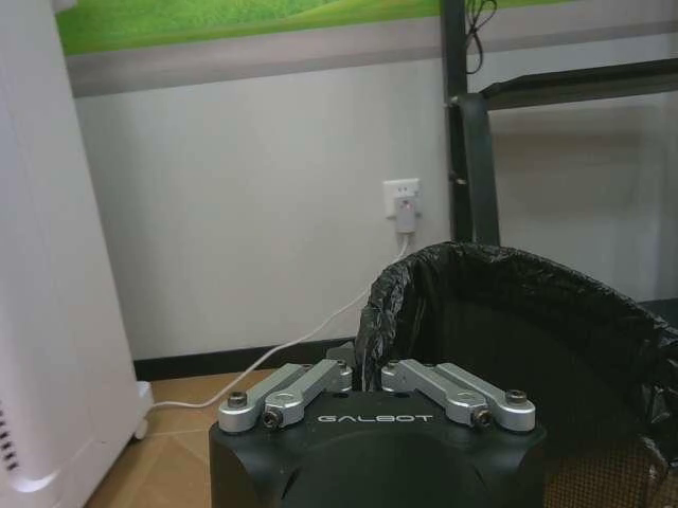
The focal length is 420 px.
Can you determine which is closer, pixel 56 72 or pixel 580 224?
pixel 56 72

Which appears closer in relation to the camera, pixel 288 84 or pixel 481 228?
pixel 481 228

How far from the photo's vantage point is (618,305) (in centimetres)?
25.1

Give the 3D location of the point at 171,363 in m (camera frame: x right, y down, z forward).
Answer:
(-0.425, 0.257, 1.039)

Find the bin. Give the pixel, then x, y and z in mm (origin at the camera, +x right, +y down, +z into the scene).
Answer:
(551, 319), at (136, 38, 268)

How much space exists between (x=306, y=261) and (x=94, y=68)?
625mm

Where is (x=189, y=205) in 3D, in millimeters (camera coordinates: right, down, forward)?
(-353, -128, 964)

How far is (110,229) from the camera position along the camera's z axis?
3.176ft

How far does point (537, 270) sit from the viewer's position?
263mm

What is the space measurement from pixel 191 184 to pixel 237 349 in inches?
16.43

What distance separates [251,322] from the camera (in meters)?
1.032

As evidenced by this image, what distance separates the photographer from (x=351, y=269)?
1.010 m

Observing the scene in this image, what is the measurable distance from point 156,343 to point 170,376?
9.0 centimetres

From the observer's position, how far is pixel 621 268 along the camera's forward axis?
103.3 centimetres

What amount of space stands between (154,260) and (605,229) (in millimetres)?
1095

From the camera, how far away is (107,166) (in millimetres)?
938

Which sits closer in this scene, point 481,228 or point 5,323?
point 5,323

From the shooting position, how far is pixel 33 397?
1.663ft
